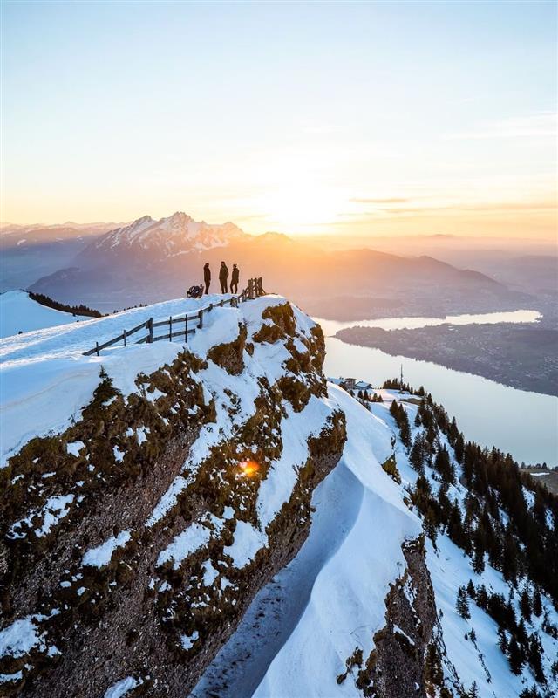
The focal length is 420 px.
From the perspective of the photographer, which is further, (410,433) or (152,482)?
(410,433)

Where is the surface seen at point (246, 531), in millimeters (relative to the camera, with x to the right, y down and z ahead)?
(-1291, 7212, 16750)

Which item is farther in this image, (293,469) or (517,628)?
(517,628)

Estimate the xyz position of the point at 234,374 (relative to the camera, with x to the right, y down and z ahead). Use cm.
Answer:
(-226, 129, 2136)

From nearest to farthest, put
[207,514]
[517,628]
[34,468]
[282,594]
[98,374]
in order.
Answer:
[34,468]
[98,374]
[207,514]
[282,594]
[517,628]

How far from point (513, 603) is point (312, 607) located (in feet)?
131

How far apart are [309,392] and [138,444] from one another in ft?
51.4

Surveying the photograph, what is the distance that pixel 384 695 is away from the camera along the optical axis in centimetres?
1664

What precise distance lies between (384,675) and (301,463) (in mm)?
9414

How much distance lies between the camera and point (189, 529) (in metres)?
14.8

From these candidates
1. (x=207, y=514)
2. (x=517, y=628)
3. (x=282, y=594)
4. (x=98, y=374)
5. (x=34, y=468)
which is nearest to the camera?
(x=34, y=468)

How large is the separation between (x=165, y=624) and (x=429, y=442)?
62.6m

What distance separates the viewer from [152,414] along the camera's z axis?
565 inches

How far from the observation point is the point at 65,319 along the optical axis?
1770 inches

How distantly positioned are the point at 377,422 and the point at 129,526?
31.0m

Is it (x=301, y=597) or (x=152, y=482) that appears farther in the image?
(x=301, y=597)

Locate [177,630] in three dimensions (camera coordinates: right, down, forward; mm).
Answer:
(-3156, 8735, 13180)

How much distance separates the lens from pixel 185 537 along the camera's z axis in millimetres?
14461

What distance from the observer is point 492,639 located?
36.1 meters

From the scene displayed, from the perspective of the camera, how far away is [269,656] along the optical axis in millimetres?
15695

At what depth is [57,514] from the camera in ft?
34.9

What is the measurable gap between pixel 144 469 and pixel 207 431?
4184 mm

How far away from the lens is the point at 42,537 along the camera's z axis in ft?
33.3
